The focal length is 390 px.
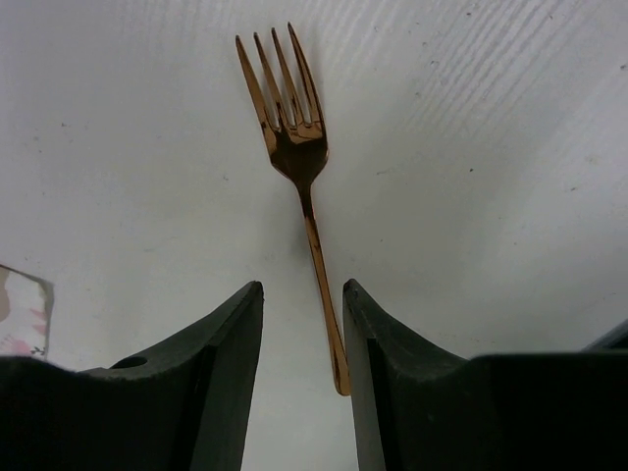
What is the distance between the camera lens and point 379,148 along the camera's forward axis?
0.500 feet

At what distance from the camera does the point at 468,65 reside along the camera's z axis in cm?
13.3

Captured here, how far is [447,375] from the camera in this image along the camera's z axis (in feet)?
0.133

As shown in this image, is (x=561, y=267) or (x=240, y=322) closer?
(x=240, y=322)

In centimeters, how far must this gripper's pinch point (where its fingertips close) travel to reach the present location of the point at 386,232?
5.0

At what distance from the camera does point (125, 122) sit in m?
0.150

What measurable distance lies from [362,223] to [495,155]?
6.0cm

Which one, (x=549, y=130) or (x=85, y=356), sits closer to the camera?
(x=549, y=130)

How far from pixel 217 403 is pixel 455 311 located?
0.501 feet

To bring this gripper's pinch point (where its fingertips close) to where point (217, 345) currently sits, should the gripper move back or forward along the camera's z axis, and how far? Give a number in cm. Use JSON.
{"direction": "back", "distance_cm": 6.5}

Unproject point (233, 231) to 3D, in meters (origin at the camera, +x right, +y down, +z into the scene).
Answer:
(-0.038, -0.003, 0.179)

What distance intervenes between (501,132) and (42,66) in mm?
171

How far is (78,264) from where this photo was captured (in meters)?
0.194

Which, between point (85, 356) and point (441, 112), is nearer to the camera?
point (441, 112)

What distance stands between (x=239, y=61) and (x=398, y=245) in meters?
0.102

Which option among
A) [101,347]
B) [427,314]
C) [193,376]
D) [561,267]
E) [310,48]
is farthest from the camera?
[101,347]

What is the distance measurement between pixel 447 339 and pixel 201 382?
174mm

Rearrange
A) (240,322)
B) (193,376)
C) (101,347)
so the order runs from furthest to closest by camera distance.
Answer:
1. (101,347)
2. (240,322)
3. (193,376)

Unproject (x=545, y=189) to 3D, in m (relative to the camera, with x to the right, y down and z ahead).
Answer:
(0.094, -0.020, 0.159)

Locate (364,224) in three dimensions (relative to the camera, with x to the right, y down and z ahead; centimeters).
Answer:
(2.2, -0.6, 17.3)

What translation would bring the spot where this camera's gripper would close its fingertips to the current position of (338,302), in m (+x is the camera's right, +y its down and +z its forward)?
(0.017, 0.014, 0.053)

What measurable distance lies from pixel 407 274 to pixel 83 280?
166mm

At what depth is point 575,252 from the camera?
0.176 meters

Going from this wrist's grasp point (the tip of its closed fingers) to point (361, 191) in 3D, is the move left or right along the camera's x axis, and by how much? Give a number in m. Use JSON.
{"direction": "right", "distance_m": 0.024}

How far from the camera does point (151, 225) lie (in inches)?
7.02

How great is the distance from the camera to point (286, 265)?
18.9 centimetres

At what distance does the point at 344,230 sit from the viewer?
0.575ft
